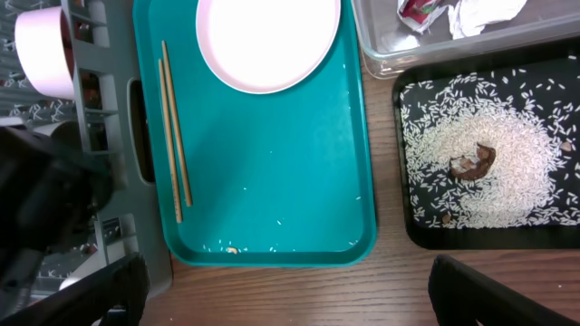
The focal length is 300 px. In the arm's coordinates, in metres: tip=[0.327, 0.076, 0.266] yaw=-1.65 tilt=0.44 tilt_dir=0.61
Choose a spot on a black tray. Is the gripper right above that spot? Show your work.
Black tray: pixel (545, 236)
Spot straight below the gripper: (353, 170)
Offset right in the picture ≈ 0.192 m
Offset up in the picture ≈ -0.058 m
Picture right, in the arm's axes = (cos(yaw), sin(yaw)) = (cos(-1.65), sin(-1.65)) = (-0.079, -0.997)
Picture up, in the arm's axes = (-sin(yaw), cos(yaw)) = (0.997, -0.079)
Move = offset right × picture right + offset up × picture up = 0.192 × (-0.079, -0.997) + (-0.058) × (0.997, -0.079) = (-0.073, -0.187) m
New position = tip + move = (0.327, 0.076) + (-0.073, -0.187) = (0.254, -0.111) m
Length of the move = √((-0.073)² + (-0.187)²) = 0.201 m
Lined up (within 0.02 m)? 0.201 ≥ 0.02, so no
